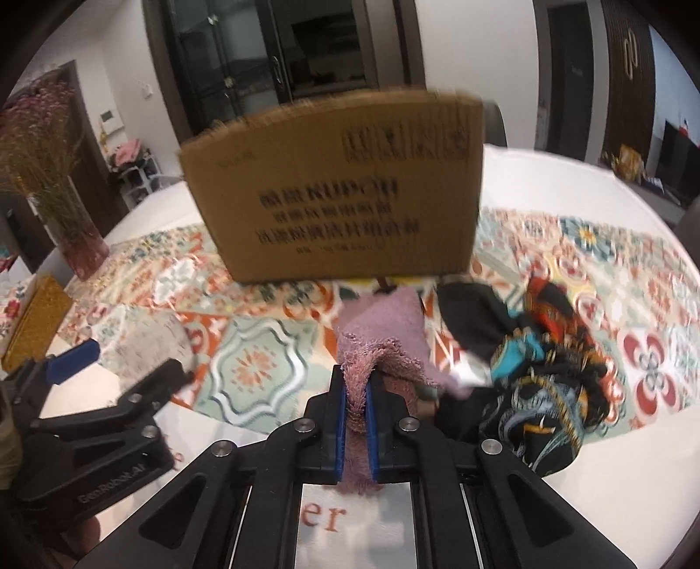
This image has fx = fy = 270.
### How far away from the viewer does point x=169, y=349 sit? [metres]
0.206 metres

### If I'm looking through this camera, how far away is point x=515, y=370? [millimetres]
125 millimetres

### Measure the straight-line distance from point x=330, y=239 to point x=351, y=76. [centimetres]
362.7 centimetres

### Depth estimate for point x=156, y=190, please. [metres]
1.434 metres

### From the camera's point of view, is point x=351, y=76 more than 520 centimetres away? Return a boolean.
false

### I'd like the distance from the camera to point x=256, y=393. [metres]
0.187 metres

